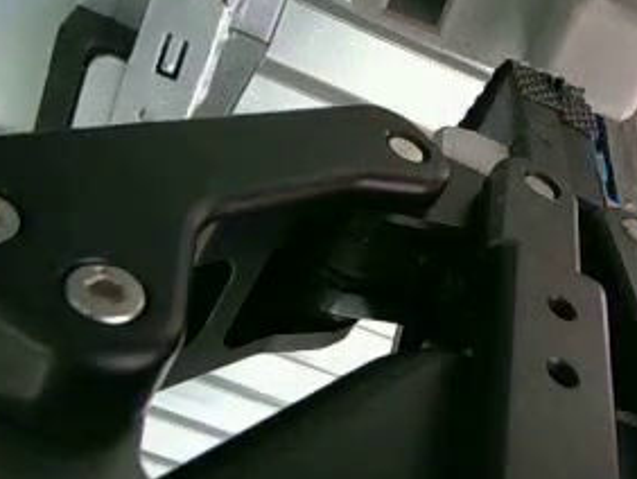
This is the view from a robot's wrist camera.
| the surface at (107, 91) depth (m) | 0.220 |
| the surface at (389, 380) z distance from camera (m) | 0.085 |
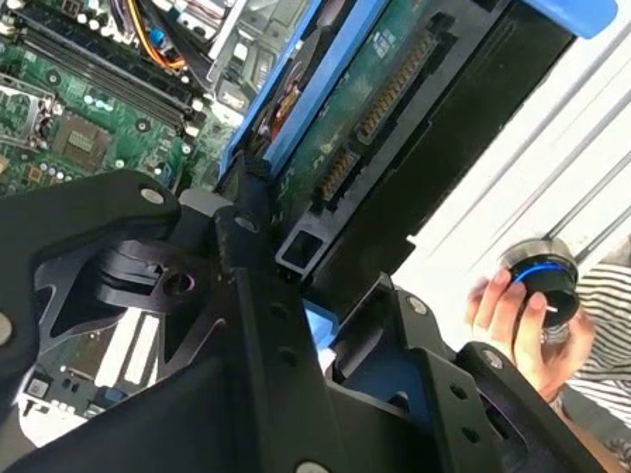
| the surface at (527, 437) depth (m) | 0.105 |
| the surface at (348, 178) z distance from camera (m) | 0.122 |
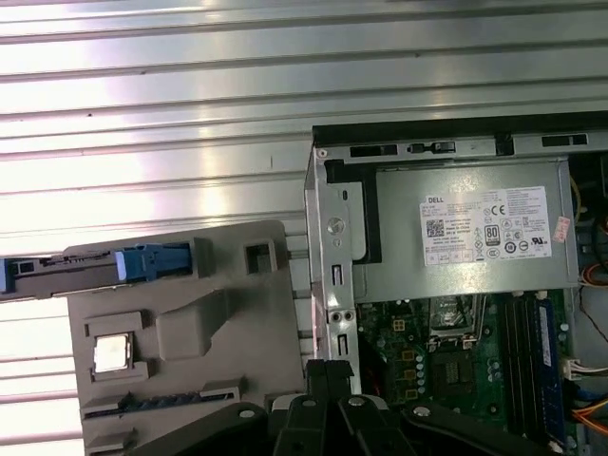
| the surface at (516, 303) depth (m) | 0.357 |
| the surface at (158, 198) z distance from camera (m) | 0.379 |
